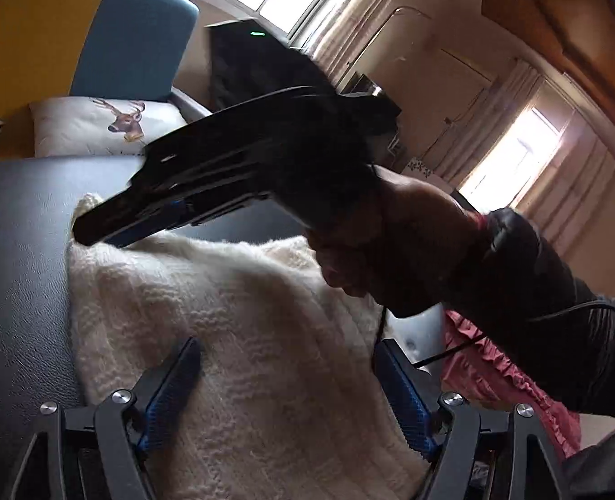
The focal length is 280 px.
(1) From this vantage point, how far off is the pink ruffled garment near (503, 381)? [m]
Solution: 0.838
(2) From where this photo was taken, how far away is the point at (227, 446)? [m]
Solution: 0.085
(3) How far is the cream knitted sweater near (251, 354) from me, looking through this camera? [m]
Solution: 0.119
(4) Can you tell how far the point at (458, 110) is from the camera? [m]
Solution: 2.356
